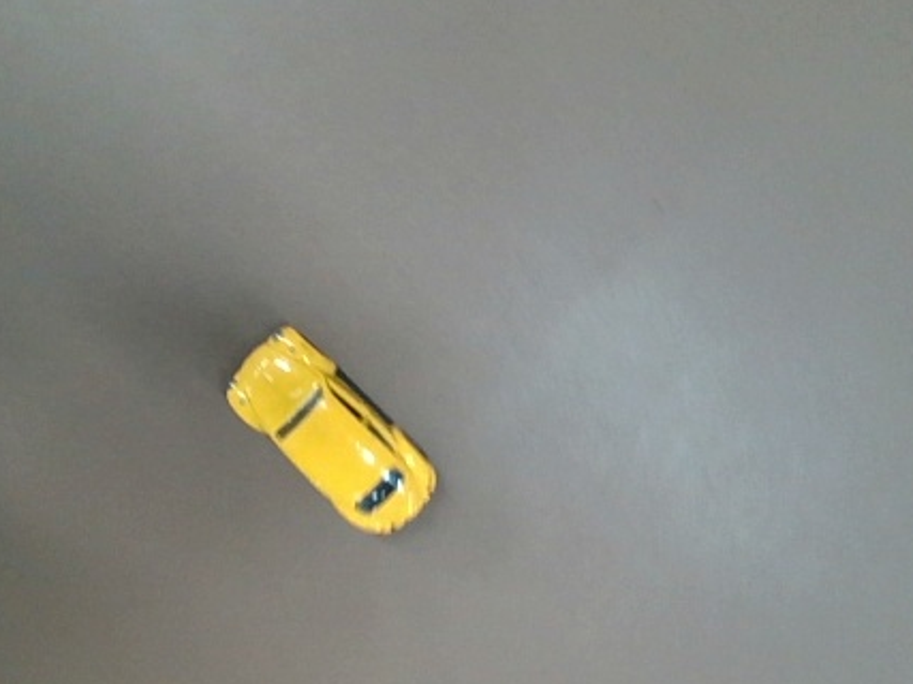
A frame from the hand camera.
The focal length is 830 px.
<question>Estimate depth: the yellow beetle car. Give it in centimeters. Round it.</question>
<answer>Estimated at 35 centimetres.</answer>
<question>Could you tell me the width of the yellow beetle car? Give it in centimeters. Round it.</question>
<answer>I'd say 4 centimetres.</answer>
<question>So how long's the yellow beetle car? Give it in centimeters. Round it.</question>
<answer>Approximately 10 centimetres.</answer>
